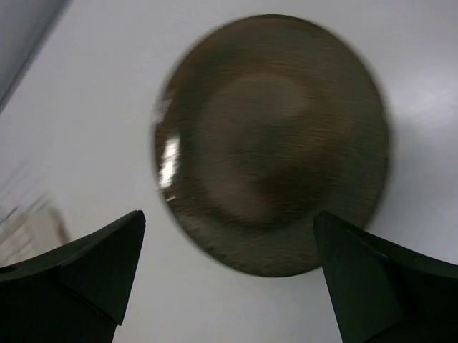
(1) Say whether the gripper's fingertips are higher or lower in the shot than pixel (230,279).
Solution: higher
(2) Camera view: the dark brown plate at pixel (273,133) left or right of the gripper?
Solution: right
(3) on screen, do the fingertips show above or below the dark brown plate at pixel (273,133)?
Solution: below
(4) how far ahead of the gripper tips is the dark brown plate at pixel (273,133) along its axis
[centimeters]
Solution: 12.5
